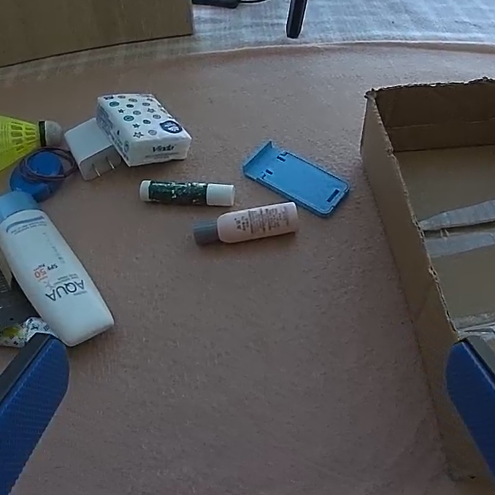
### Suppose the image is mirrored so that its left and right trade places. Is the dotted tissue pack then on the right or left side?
right

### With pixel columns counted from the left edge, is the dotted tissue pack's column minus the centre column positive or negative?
negative

